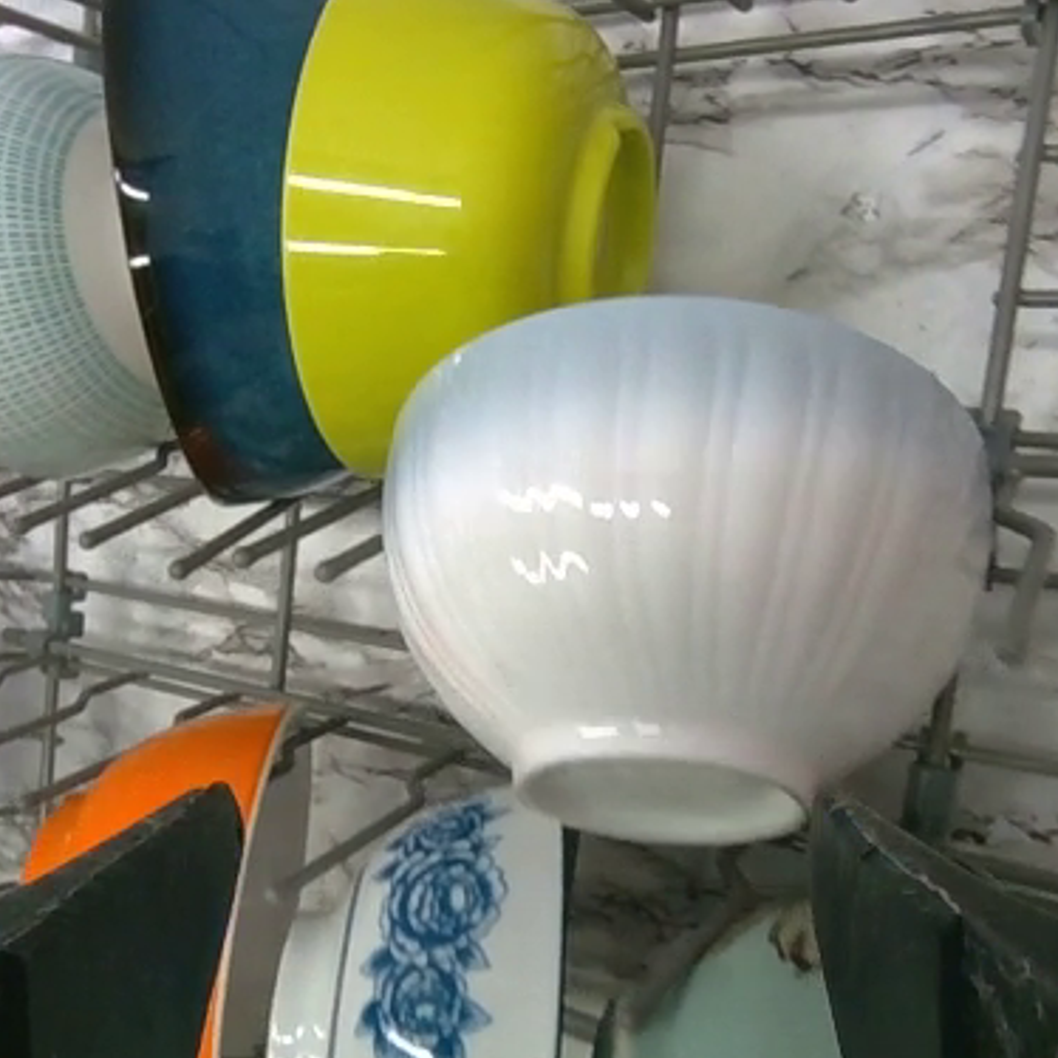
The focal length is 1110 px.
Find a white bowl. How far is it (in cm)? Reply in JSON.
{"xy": [686, 527], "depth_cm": 16.5}
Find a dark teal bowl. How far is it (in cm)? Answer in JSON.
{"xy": [202, 63], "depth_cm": 20.1}
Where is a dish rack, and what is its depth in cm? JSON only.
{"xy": [7, 714], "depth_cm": 46.1}
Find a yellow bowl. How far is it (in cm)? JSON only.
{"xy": [473, 188], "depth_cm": 20.3}
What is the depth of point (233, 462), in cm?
24.7
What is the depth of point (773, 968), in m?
0.188
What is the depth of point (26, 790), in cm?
46.0
